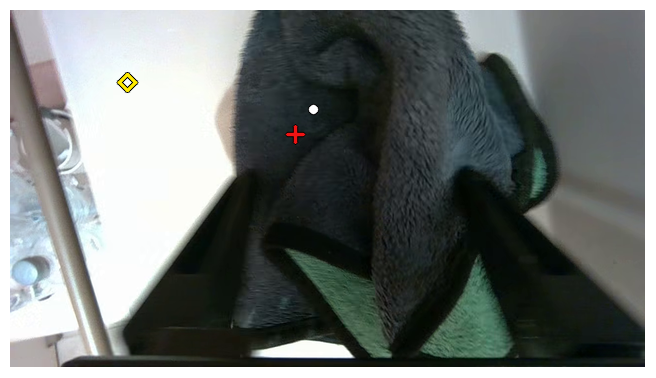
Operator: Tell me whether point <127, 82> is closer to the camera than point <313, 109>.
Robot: No.
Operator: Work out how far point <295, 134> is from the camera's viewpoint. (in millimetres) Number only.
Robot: 106
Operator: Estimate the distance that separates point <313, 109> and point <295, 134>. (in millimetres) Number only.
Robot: 10
